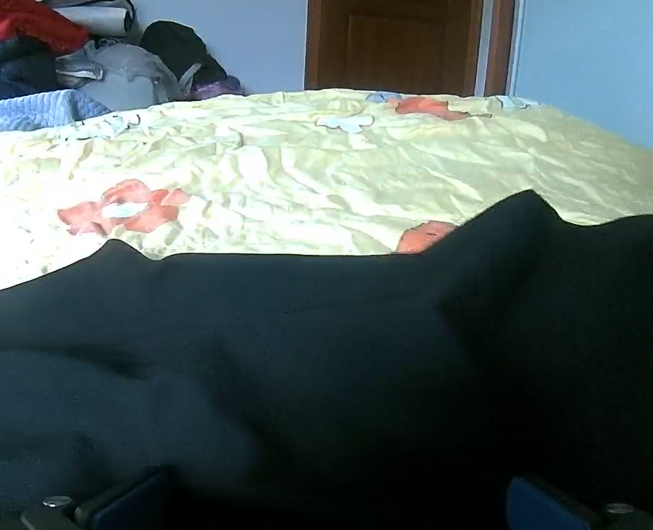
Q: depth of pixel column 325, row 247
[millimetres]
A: 288
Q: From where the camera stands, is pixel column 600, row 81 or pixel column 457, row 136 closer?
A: pixel column 457, row 136
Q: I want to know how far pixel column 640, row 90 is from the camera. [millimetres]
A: 944
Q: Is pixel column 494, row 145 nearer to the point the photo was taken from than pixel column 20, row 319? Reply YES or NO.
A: NO
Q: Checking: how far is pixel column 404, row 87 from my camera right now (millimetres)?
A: 2505
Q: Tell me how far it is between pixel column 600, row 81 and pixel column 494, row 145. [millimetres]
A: 811
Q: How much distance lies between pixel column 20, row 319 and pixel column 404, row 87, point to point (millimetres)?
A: 2538
